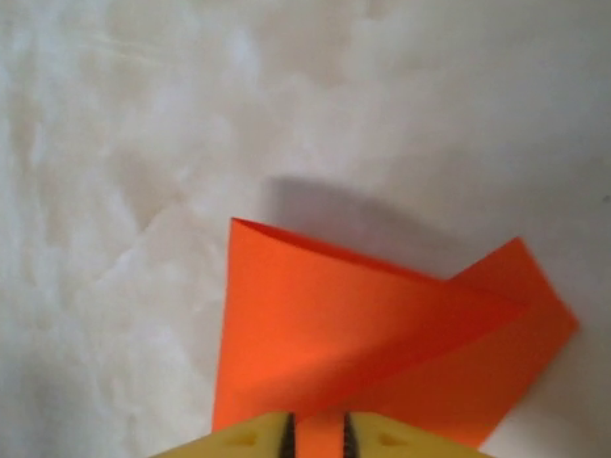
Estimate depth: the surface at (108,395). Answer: About 21.4 cm.
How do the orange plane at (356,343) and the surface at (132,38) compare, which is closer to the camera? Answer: That's the orange plane at (356,343).
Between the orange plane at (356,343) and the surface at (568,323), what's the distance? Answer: Roughly 4.0 cm in a straight line.
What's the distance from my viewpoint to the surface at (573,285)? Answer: Close to 8.6 cm.
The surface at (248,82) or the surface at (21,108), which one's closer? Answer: That's the surface at (248,82).
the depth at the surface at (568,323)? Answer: Around 8.6 cm.
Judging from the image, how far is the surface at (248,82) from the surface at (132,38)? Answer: approx 6.8 cm
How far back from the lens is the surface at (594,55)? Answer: I'd say 8.3 cm.
